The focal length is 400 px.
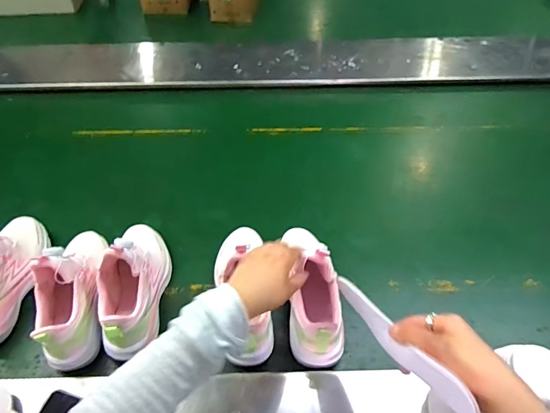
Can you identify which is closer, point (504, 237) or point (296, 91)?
point (504, 237)

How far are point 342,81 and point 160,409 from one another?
3.198ft

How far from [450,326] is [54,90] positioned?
1114 millimetres

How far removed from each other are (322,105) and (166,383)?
34.20 inches

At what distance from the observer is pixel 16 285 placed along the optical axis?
2.044 feet

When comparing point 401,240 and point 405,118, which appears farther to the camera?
point 405,118

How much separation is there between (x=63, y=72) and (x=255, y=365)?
1.164 meters

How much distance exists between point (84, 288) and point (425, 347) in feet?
1.567

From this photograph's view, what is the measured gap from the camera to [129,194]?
129.0cm

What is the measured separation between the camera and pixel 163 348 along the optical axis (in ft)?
1.316

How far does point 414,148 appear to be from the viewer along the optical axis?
37.92 inches

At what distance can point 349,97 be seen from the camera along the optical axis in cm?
111.0

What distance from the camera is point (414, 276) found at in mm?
713

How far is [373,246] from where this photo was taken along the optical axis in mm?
758

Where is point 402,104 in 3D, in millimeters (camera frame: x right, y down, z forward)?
(335, -266, 1100)

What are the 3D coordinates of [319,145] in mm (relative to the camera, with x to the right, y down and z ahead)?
(104, -143, 970)

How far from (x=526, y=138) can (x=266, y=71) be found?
68.0 cm

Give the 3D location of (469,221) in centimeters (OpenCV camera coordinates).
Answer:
(39.3, 3.3, 82.9)

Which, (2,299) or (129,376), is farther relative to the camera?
(2,299)

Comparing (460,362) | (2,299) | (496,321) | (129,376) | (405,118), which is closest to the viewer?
(460,362)

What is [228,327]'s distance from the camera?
40.4 cm

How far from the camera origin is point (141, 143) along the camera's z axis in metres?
1.158

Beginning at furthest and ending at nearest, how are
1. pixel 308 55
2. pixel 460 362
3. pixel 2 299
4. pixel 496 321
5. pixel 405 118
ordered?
pixel 308 55 → pixel 405 118 → pixel 496 321 → pixel 2 299 → pixel 460 362
